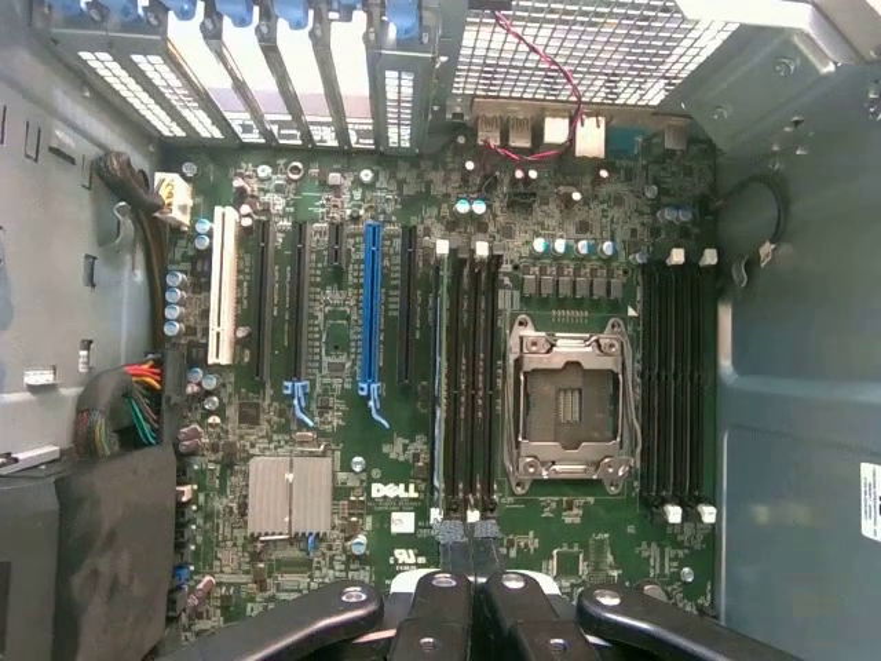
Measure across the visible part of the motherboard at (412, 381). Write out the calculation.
Real size ≈ 30.5 cm
Edges: (186, 392), (711, 368)
Size in the image = sqrt((711 - 186)^2 + (392 - 368)^2) = 526 px
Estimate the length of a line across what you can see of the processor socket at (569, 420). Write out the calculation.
Real size ≈ 8.4 cm
Edges: (569, 333), (569, 478)
Size in the image = 478 - 333 = 145 px
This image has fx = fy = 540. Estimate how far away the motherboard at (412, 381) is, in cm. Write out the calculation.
Depth = focal length * real size / size in the image = 540 * 30.5 / 526 = 31.3 cm
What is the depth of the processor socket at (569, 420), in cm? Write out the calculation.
Depth = focal length * real size / size in the image = 540 * 8.4 / 145 = 31.3 cm
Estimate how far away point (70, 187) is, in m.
0.229
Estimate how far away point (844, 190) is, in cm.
23.7
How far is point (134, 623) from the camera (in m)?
0.238
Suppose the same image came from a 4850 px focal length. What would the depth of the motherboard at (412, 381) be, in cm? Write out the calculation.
Depth = focal length * real size / size in the image = 4850 * 30.5 / 526 = 281.2 cm
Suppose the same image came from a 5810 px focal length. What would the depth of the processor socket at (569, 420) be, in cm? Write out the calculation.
Depth = focal length * real size / size in the image = 5810 * 8.4 / 145 = 336.6 cm
